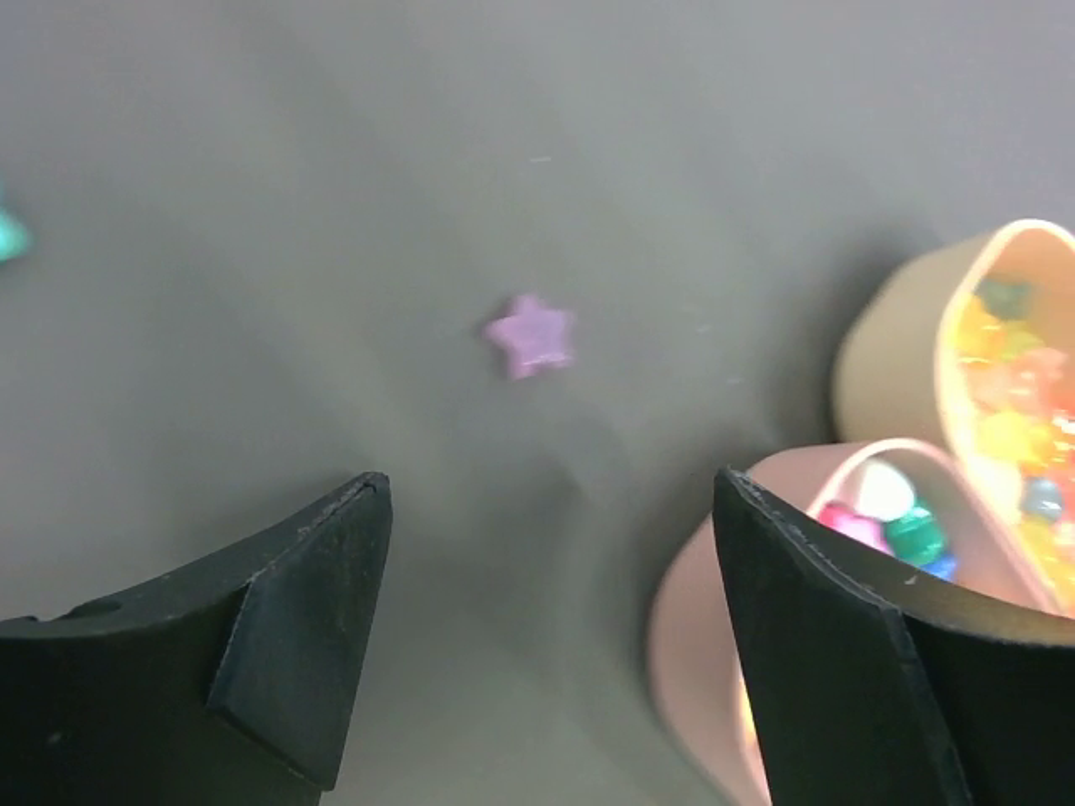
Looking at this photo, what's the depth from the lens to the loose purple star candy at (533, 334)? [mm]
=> approx. 171 mm
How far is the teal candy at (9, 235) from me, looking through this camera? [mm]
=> approx. 124 mm
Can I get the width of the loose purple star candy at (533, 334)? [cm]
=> approx. 2.2 cm
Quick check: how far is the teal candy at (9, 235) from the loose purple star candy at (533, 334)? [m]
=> approx. 0.111 m
